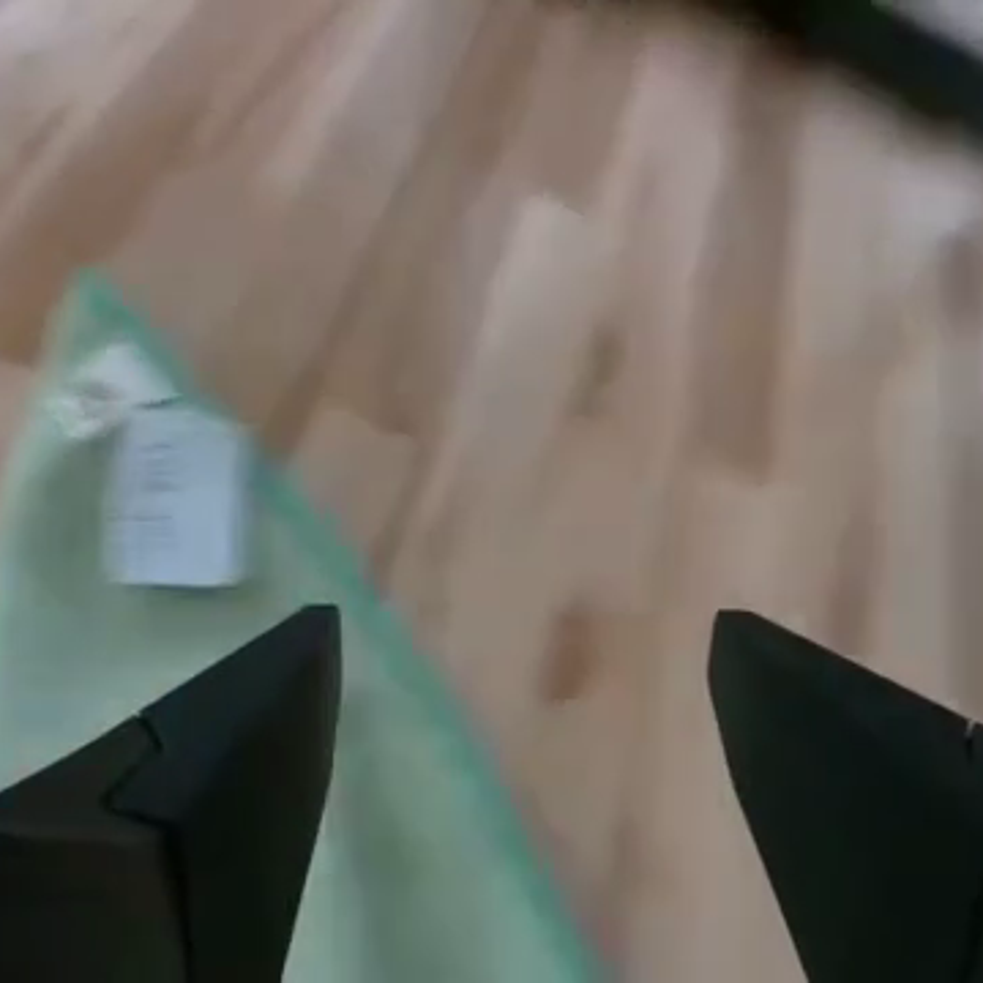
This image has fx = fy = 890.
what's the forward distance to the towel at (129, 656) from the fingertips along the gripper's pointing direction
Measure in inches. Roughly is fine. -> Approx. 5 inches
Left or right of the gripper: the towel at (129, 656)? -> Left
